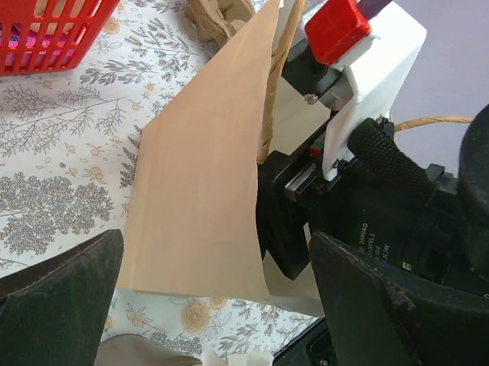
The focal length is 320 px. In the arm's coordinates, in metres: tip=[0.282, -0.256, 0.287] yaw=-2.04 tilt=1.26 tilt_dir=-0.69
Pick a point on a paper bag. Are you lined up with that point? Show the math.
Paper bag: pixel (191, 244)
Spot straight below the gripper: (85, 276)
Gap right in the picture ≈ 0.025 m
Gap up in the picture ≈ 0.010 m
Picture right, in the arm's axes = (cos(yaw), sin(yaw)) = (cos(-2.04), sin(-2.04)) = (-0.452, -0.892)
Picture up, in the arm's axes = (-sin(yaw), cos(yaw)) = (0.892, -0.452)
Move = gap right × picture right + gap up × picture up = 0.025 × (-0.452, -0.892) + 0.010 × (0.892, -0.452) = (-0.002, -0.027) m
Goal = tip + move = (0.282, -0.256) + (-0.002, -0.027) = (0.280, -0.283) m
Distance to move = √((-0.002)² + (-0.027)²) = 0.027 m
Lined up (within 0.02 m)? 0.027 ≥ 0.02, so no
